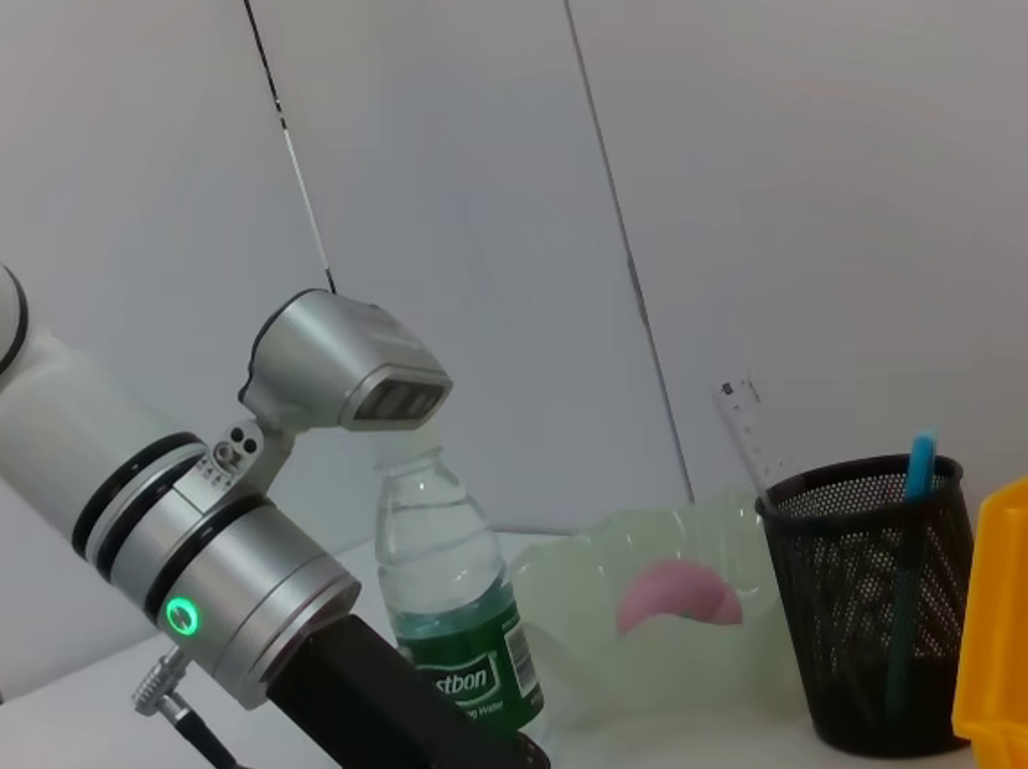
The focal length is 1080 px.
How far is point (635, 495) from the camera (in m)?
0.84
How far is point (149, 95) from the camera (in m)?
0.98
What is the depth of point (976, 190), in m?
0.57
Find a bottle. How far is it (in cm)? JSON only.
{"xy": [451, 610], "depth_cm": 48.1}
